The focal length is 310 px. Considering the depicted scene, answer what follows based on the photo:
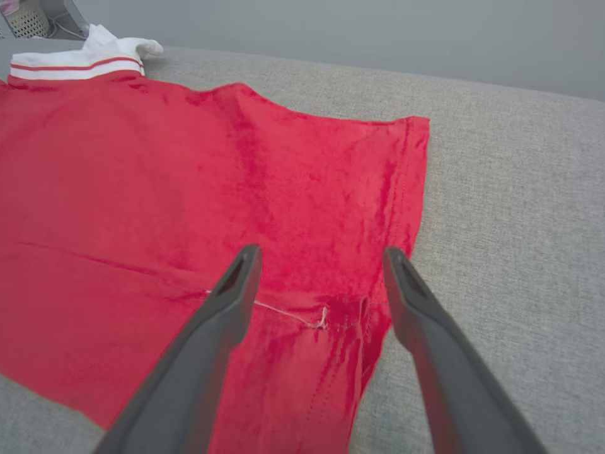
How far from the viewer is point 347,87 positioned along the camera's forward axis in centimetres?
27.7

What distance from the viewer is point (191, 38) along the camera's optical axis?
57.7 cm

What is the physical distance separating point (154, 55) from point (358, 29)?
28.5 cm

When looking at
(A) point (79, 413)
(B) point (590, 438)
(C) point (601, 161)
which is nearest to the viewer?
(B) point (590, 438)

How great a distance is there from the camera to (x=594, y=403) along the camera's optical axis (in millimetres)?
135

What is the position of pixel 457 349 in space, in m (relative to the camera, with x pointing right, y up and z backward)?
(0.035, -0.028, -0.069)

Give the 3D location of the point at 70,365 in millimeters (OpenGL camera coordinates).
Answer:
(-126, -75, -167)

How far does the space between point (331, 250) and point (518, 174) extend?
0.141 metres

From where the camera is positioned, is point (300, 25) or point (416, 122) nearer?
point (416, 122)

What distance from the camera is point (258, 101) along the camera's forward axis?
24.4 centimetres

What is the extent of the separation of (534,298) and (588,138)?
15.3cm

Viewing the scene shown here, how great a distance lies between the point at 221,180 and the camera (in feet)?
0.703

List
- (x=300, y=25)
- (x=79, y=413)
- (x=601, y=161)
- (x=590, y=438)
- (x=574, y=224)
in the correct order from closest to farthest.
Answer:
(x=590, y=438)
(x=79, y=413)
(x=574, y=224)
(x=601, y=161)
(x=300, y=25)

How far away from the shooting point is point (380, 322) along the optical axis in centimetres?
15.7

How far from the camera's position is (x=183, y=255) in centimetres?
18.9

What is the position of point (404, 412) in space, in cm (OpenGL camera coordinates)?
(4.7, -8.6, -14.2)

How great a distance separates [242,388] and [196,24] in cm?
61.6

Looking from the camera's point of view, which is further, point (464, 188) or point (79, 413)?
point (464, 188)

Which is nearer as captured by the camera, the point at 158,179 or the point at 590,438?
the point at 590,438

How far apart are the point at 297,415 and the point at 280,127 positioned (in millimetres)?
185

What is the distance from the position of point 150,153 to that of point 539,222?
27.2cm

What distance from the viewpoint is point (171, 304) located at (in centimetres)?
17.4

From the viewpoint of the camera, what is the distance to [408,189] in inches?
7.69
